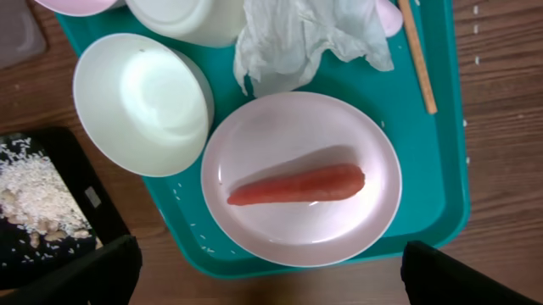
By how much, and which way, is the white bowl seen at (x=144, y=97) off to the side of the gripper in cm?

left: 12.4 cm

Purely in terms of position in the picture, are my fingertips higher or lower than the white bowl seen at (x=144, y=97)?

lower

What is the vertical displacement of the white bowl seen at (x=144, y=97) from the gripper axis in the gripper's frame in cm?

up: 0.3 cm

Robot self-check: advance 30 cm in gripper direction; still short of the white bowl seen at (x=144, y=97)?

no

